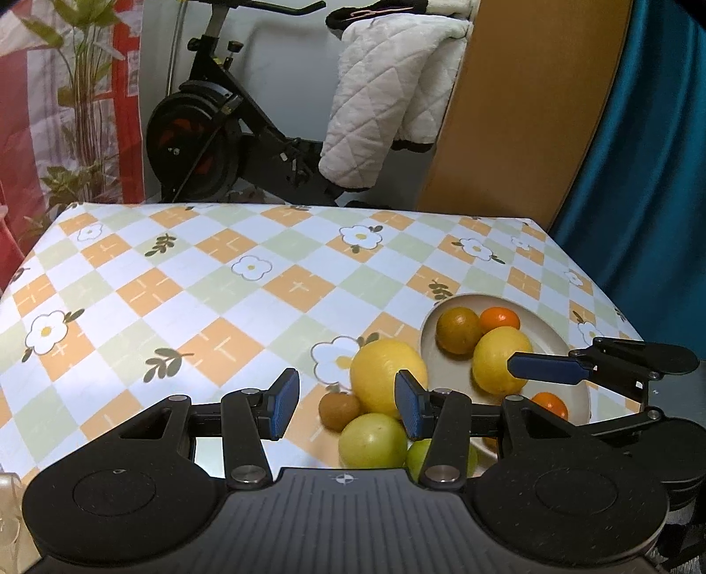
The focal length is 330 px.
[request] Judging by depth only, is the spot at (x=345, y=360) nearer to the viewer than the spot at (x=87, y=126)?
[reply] Yep
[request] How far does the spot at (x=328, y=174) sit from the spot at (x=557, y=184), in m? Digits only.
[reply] 0.556
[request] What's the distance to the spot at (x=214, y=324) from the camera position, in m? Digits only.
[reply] 0.279
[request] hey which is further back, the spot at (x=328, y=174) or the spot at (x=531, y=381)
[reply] spot at (x=328, y=174)
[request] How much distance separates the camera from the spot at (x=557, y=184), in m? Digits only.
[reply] 0.576
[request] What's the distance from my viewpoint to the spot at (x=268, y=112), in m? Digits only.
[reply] 1.192
